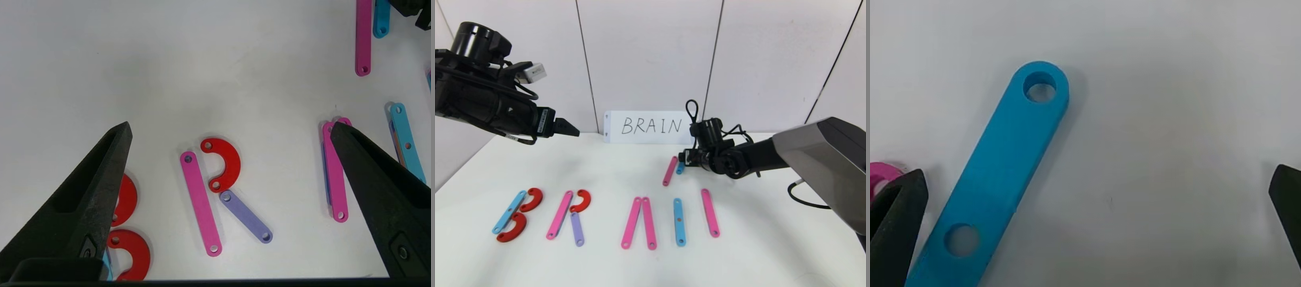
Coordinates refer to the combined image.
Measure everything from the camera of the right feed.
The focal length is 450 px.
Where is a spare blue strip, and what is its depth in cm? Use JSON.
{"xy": [991, 203], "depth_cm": 13.2}
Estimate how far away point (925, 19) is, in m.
0.151
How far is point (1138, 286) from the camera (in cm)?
13.2
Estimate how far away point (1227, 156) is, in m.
0.139
